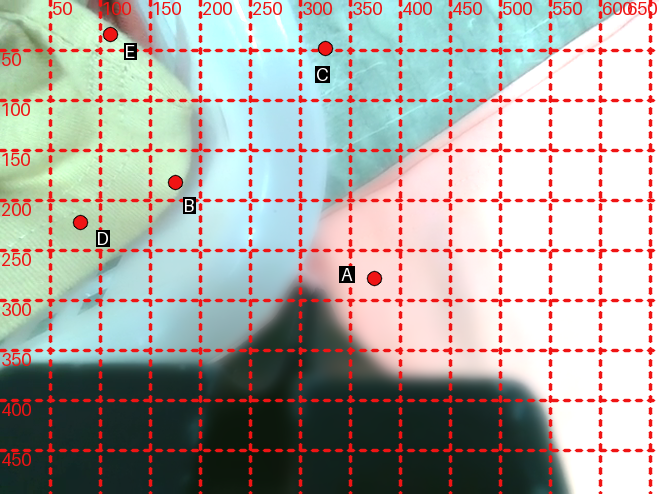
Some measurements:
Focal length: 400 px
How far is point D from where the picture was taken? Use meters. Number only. 0.087
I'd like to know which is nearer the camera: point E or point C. point E
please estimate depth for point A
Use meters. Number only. 0.186
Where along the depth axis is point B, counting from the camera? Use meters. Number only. 0.093
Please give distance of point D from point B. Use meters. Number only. 0.022
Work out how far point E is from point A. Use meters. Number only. 0.138
